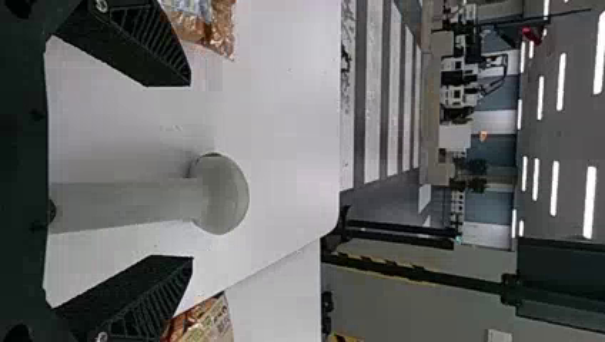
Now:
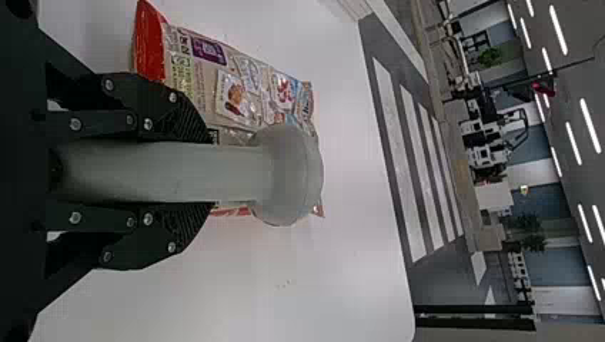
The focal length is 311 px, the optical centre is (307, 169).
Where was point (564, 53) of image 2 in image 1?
[565, 1]
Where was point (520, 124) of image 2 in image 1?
[499, 71]
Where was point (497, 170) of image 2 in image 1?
[465, 112]
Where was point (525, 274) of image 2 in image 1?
[462, 210]
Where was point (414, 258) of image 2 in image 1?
[366, 180]
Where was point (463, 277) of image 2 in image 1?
[407, 204]
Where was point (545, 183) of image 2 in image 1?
[503, 133]
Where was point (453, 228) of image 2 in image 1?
[409, 159]
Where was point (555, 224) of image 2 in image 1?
[500, 171]
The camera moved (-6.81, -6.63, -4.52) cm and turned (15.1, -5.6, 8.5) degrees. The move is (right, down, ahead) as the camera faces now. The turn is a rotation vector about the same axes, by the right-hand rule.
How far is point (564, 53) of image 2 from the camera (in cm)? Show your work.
In image 1: (565, 1)
Lens distortion: small
Without the rotation = (565, 1) rotated by (-15.1, 5.6, -8.5) degrees = (564, 51)
Disparity in y = 51 - 53 = -2 px, too small to triangulate
Depth by eye ≈ 708.0 cm
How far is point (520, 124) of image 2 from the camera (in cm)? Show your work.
In image 1: (499, 71)
Lens distortion: small
Without the rotation = (499, 71) rotated by (-15.1, 5.6, -8.5) degrees = (519, 123)
Disparity in x = 519 - 520 = -1 px, too small to triangulate
Depth by eye ≈ 1213.9 cm
